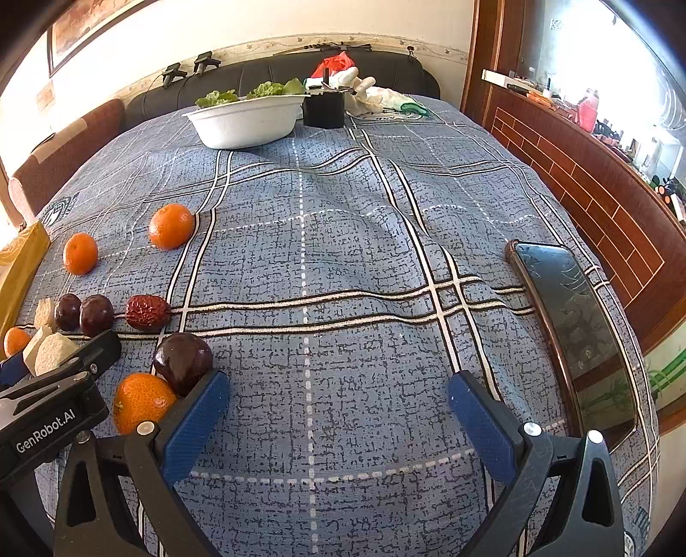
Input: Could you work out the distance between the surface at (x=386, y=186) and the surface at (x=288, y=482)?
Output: About 20.1 centimetres
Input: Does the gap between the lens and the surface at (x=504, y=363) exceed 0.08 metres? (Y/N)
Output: Y
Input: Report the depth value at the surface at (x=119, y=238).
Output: About 17.4 centimetres
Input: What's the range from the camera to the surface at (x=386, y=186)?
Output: About 19.2 centimetres
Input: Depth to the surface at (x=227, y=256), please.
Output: About 15.8 centimetres
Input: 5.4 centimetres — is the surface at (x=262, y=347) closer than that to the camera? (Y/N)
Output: N
